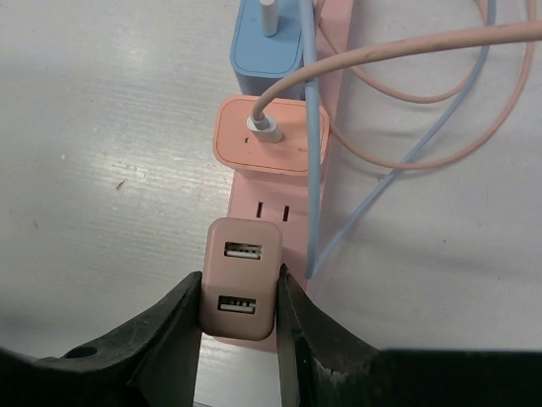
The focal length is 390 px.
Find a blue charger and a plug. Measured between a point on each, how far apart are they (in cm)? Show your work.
Blue charger: pixel (261, 58), depth ≈ 14.7 cm
Plug: pixel (243, 249), depth ≈ 13.1 cm
Difference across the image ≈ 7.2 cm
Depth difference = 14.7 − 13.1 = 1.6 cm
Straight-line distance = √(difference across the image² + depth difference²) = √(7.2² + 1.6²) = 7.4 cm
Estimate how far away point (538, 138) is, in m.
0.196
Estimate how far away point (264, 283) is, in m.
0.128
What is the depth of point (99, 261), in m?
0.226
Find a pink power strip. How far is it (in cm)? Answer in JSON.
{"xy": [280, 195], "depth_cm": 18.5}
